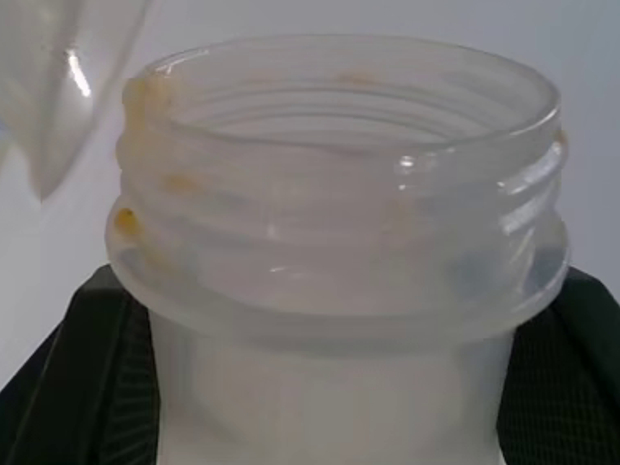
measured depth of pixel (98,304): 7.3 cm.
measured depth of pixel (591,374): 7.1 cm.
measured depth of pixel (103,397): 6.2 cm.
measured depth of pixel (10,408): 6.3 cm.
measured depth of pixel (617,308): 7.8 cm.
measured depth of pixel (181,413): 8.0 cm.
